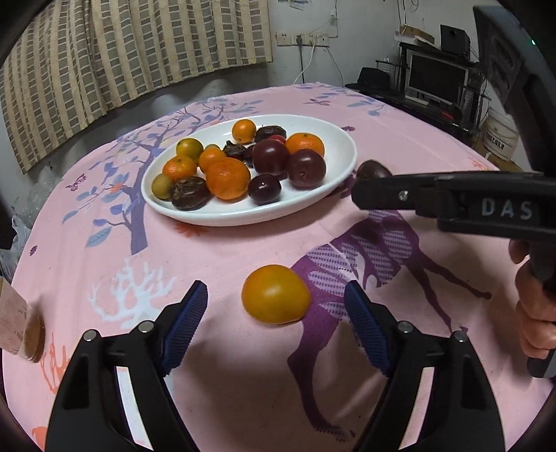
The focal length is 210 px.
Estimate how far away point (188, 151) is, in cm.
24.8
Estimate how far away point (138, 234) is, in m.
0.194
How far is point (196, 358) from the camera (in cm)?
11.4
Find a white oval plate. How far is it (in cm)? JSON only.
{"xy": [342, 139], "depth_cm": 24.0}
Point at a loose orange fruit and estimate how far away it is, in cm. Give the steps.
Pixel: (275, 294)
Edge pixels: (241, 301), (308, 288)
Apparent size = √((308 − 241)² + (301 − 288)²) = 68 px
True size ≈ 4.0 cm
Distance = focal length × true size / apparent size = 210 × 4.0 / 68 = 12.4 cm
